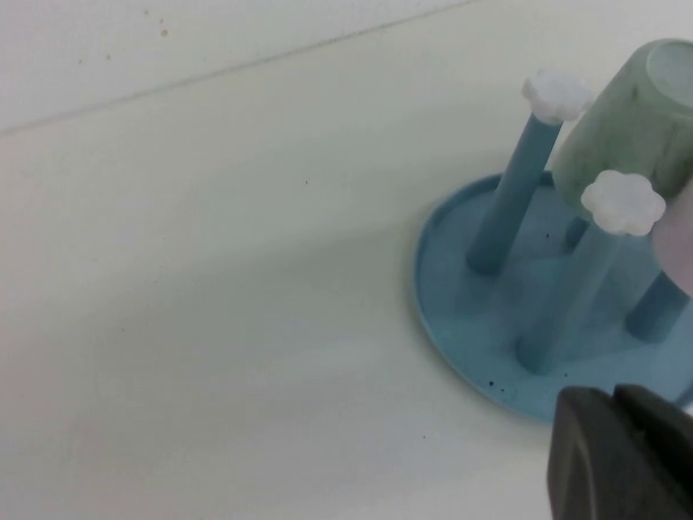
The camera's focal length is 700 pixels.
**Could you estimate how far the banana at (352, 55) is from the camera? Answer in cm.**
I don't see a banana.

**How far away from the viewer does the stand at (466, 311) sit? Answer in cm.**
Roughly 43.4 centimeters.

**What is the true 3D distance from pixel (292, 185) to pixel (192, 251)? Answer in cm.**
Close to 9.2 centimeters.

**Depth estimate for pixel (34, 333), please. Answer in cm.**
Pixel (34, 333) sits about 42.9 centimeters away.

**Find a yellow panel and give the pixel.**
I can't see the yellow panel here.

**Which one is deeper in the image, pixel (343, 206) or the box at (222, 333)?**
I can't tell, because I don't see any box.

